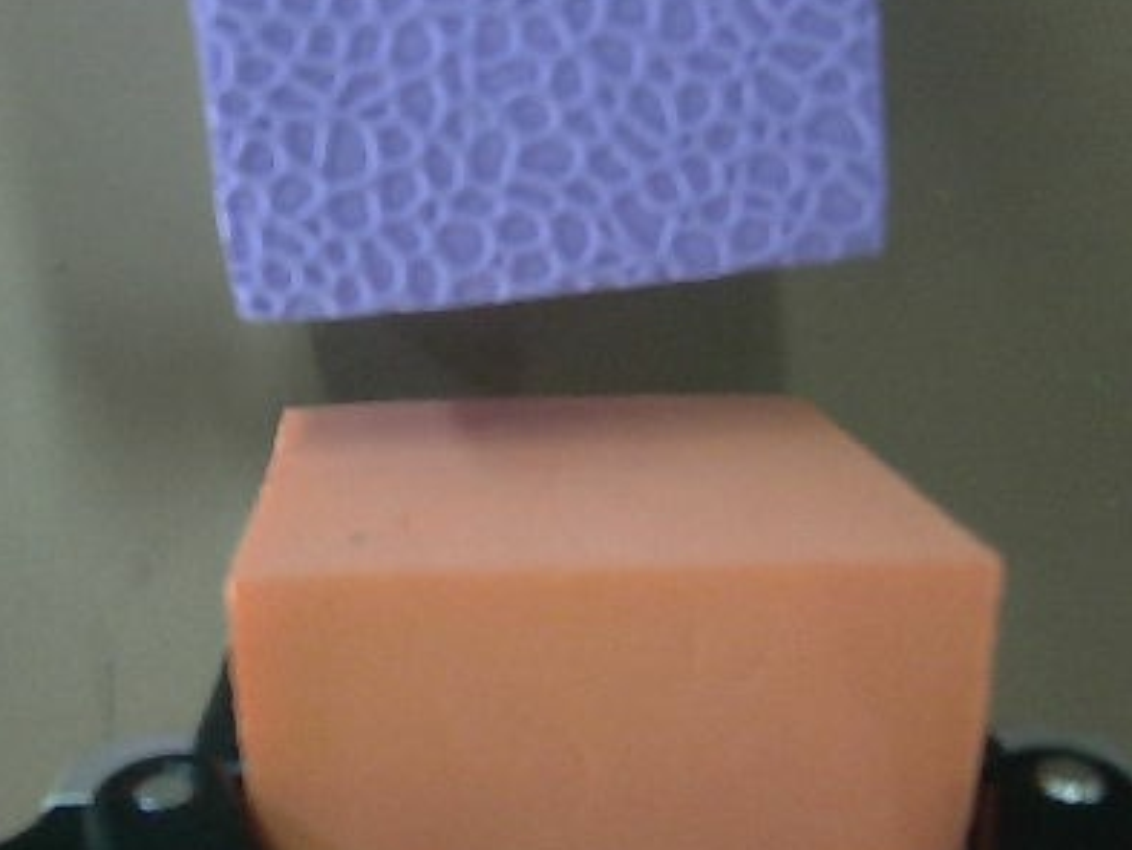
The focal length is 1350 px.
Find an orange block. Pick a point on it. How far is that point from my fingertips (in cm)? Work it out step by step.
Where the fingertips would meet: at (567, 651), depth ≈ 15.9 cm
Orange block: at (614, 681), depth ≈ 11.3 cm
Forward = object depth − fingertip depth = 11.3 − 15.9 = -4.6 cm
Right of the fingertips ≈ 0.1 cm
Down from the fingertips ≈ -0.9 cm
Straight-line distance = √(forward² + right² + down²) = √((-4.6)² + 0.1² + (-0.9)²) = 4.7 cm
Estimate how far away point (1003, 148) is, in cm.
18.3
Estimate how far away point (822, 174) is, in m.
0.119
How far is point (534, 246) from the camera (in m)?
0.119
